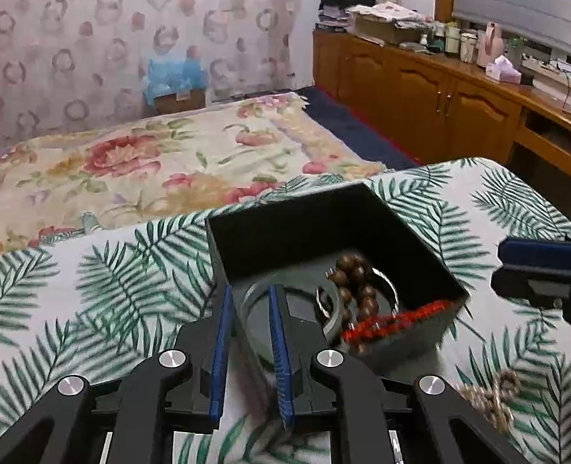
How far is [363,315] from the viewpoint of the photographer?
0.210 meters

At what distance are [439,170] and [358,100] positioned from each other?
1664mm

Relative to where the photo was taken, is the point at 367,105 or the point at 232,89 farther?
the point at 232,89

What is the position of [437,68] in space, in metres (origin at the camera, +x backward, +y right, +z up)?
(-1.286, 0.726, 0.736)

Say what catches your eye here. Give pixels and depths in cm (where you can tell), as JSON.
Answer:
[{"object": "black open box", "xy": [408, 245], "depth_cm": 22.0}, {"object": "wooden cabinet", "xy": [441, 88], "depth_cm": 131.0}, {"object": "red beaded bracelet", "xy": [403, 318]}, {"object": "floral bed", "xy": [155, 169], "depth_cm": 93.3}, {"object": "green jade bangle", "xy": [245, 310]}, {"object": "pearl necklace", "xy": [492, 401]}]

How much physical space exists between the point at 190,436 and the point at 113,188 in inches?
33.50

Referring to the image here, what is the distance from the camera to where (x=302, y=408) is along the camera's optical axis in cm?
6.9

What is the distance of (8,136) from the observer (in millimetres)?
1440

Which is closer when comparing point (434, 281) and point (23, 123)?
point (434, 281)

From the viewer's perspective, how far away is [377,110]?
174.1 cm

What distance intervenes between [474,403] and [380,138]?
1.055 meters

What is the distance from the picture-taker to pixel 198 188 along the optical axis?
0.839 m

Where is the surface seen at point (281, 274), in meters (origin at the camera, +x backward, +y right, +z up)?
(-0.253, -0.002, -0.032)

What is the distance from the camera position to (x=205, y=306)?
0.768 feet

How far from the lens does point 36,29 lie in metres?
1.193

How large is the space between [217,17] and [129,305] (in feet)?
6.578

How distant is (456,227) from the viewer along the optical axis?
30.8cm

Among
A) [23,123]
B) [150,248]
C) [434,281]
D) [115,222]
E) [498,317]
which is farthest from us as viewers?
[23,123]
